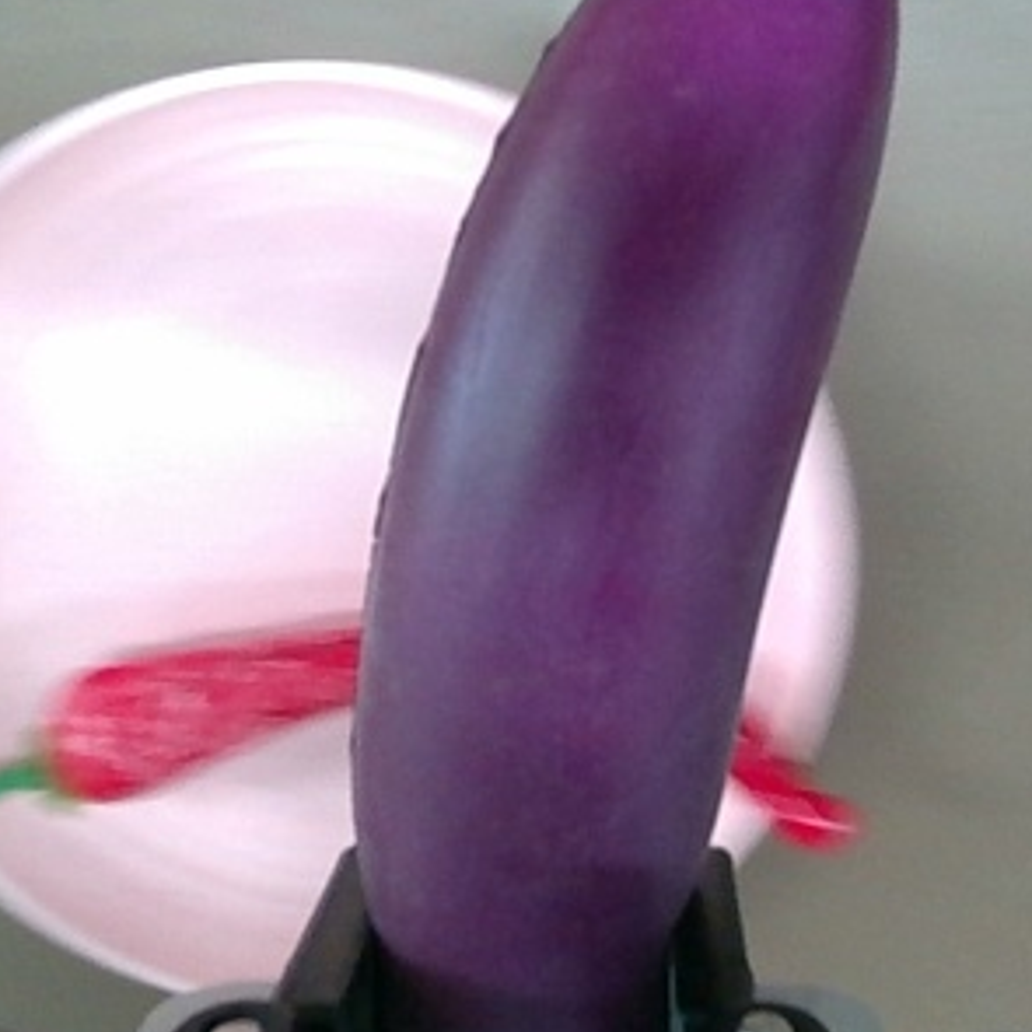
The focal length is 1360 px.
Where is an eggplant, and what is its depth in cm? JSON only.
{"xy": [617, 372], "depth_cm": 10.7}
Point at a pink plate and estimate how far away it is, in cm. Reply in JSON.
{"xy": [110, 383], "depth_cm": 27.5}
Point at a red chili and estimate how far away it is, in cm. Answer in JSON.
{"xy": [134, 722], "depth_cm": 28.1}
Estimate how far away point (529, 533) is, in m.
0.110
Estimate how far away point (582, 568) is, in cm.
11.0
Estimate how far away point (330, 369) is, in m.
0.277
